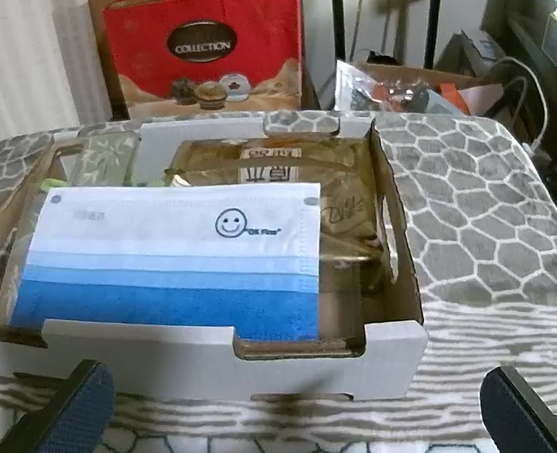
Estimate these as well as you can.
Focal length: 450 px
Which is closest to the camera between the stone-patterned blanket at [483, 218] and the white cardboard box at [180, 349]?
The closer one is the white cardboard box.

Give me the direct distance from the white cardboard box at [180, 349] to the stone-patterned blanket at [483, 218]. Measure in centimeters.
About 24.5 cm.

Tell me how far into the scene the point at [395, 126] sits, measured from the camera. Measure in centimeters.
About 41.4 cm.

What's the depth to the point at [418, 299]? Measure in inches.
Roughly 7.2 in from the viewpoint.

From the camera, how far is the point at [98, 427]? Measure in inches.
3.6 in, roughly.

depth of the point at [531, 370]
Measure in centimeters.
Maybe 21.6 cm.

